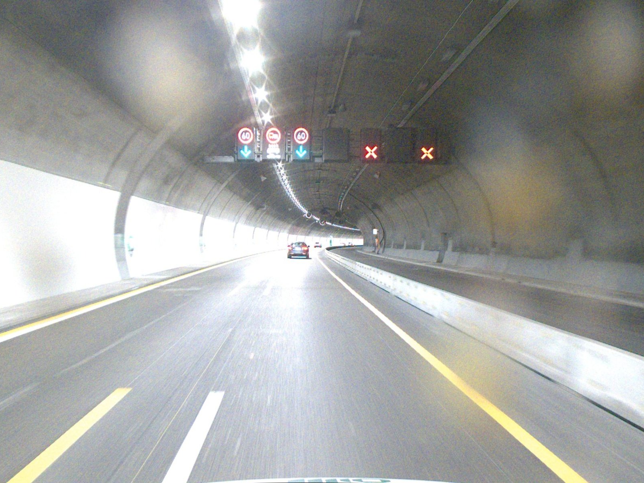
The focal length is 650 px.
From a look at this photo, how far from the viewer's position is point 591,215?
23147 millimetres

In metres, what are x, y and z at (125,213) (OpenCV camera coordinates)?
(-7.38, -0.99, 24.27)

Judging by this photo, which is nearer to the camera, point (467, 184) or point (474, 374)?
point (474, 374)

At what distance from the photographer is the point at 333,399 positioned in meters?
6.27

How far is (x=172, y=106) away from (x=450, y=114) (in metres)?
13.0

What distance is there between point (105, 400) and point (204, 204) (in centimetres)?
3596

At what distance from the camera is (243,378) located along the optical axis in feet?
23.3

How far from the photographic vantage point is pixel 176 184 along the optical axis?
30.8 m

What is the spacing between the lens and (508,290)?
2074cm

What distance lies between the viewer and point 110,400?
20.1ft

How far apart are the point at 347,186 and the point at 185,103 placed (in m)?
54.4

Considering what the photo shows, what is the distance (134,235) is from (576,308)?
56.3 feet

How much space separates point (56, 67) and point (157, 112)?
7704 mm

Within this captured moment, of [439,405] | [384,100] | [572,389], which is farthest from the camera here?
[384,100]

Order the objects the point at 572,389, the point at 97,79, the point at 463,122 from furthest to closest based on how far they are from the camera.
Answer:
the point at 463,122, the point at 97,79, the point at 572,389

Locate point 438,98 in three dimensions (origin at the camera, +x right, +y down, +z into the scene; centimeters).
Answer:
(494, -580, 2770)

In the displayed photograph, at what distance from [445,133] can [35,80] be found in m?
22.4

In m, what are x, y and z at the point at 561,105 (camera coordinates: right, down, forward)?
(7.62, -4.15, 20.90)

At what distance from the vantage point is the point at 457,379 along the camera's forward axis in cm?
722

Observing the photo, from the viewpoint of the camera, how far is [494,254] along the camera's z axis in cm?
3400

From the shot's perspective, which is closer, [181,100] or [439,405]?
[439,405]

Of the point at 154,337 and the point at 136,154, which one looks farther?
the point at 136,154

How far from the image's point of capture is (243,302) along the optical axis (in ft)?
52.7
